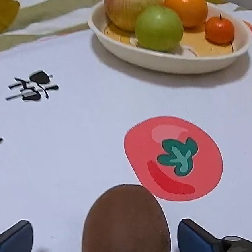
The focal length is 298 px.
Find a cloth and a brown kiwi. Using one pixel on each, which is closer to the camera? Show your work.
Cloth: pixel (50, 140), depth ≈ 23.9 cm
Brown kiwi: pixel (126, 242), depth ≈ 14.6 cm
Depths: 14.6 < 23.9
Closer: brown kiwi
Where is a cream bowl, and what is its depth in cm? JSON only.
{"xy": [190, 62], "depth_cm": 26.4}
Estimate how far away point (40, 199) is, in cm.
20.3
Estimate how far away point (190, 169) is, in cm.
21.9
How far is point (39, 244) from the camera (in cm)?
18.1
